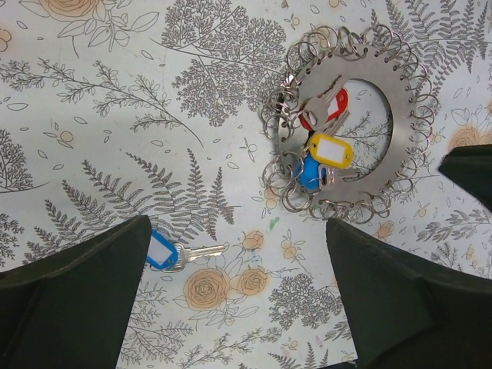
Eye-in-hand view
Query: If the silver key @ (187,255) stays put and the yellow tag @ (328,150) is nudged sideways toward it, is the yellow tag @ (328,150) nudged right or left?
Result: left
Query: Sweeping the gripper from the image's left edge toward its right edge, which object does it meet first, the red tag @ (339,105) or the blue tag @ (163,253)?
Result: the blue tag
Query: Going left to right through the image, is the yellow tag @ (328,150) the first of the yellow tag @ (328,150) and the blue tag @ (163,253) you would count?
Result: no
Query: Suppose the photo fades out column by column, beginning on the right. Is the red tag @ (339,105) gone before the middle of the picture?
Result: yes
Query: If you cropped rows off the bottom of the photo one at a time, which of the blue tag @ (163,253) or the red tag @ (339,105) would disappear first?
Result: the blue tag
